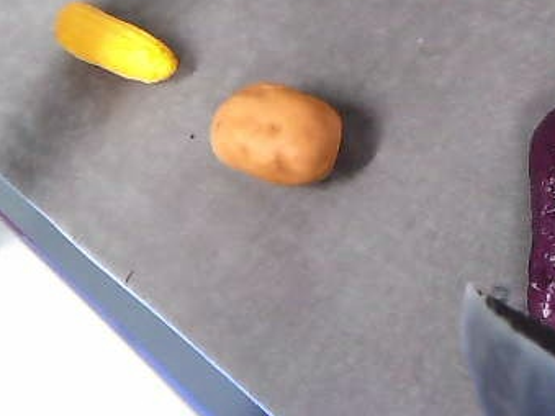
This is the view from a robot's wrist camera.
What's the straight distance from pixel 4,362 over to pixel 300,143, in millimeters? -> around 293 millimeters
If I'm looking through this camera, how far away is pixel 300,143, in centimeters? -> around 44.5 centimeters
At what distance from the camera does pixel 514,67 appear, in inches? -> around 17.8 inches
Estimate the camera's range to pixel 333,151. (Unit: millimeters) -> around 456 millimeters
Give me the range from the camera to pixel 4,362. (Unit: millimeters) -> around 555 millimeters
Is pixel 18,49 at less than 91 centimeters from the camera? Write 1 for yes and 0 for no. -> 1
